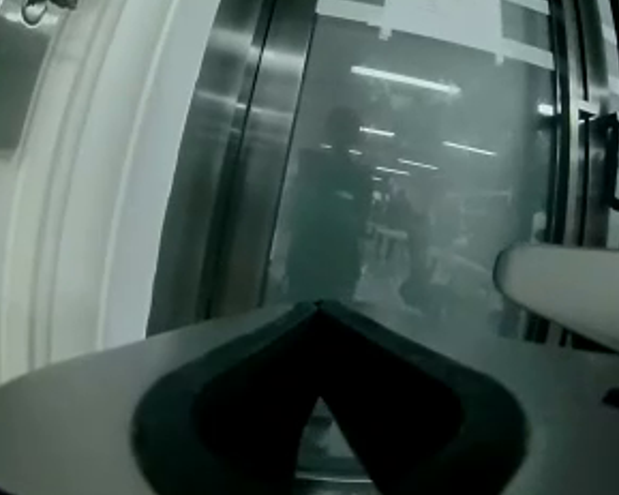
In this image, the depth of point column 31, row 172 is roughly 22.8 centimeters.
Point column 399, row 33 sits 60.3 centimeters from the camera.
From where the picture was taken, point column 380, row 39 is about 60.4 centimeters away.
